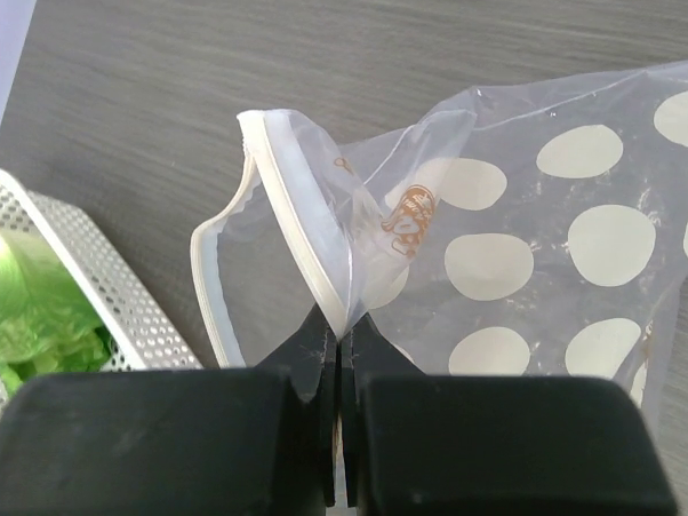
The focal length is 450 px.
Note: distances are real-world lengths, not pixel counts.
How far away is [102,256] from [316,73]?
248 millimetres

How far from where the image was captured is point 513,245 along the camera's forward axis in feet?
1.013

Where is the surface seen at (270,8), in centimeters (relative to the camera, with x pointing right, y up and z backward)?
(-6.4, 21.7, -38.5)

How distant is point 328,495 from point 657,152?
11.78 inches

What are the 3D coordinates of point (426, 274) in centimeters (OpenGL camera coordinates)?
(6.2, -1.2, -33.5)

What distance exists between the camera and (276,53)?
1.253ft

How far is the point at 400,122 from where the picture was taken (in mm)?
336

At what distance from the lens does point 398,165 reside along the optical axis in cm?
34.6

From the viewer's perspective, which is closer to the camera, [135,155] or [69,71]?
[135,155]

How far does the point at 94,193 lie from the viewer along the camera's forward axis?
463 millimetres

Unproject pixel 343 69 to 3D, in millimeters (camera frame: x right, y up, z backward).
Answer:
(0, 152, -357)

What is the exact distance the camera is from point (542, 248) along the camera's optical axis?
301 mm

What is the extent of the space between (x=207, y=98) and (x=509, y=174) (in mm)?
275

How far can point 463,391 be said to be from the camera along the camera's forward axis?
34mm

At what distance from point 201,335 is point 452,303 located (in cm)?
22.4

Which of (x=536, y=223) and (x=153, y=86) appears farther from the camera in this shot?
(x=153, y=86)

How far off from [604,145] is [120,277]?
39.2 centimetres

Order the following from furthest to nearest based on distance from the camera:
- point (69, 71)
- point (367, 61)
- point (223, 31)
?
point (69, 71) > point (223, 31) > point (367, 61)

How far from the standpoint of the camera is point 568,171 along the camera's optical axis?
29.8 cm

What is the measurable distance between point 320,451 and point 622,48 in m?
0.330

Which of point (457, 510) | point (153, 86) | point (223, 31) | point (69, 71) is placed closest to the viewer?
point (457, 510)

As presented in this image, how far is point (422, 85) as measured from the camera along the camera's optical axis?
1.085 feet

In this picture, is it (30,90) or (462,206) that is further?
(30,90)
